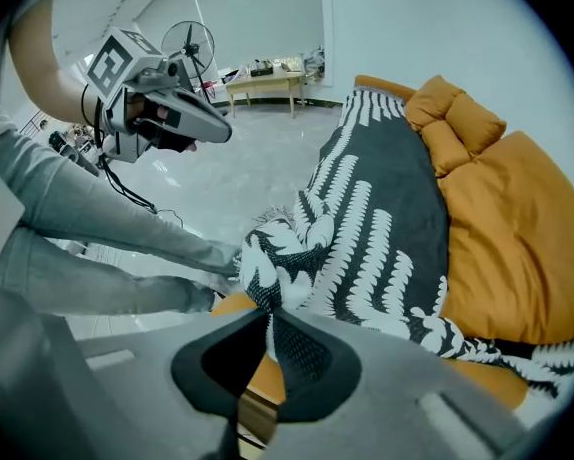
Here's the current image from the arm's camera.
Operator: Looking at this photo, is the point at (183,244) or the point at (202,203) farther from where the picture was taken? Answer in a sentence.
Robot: It would be the point at (202,203).
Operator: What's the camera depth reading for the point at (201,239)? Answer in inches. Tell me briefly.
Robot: About 21.6 inches from the camera.
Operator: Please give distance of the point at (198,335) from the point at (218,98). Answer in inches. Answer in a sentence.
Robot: I get 116.5 inches.
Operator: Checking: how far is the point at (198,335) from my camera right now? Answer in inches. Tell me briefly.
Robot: Roughly 2.3 inches from the viewpoint.
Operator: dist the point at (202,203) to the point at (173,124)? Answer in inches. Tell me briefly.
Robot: Straight line: 36.7 inches.
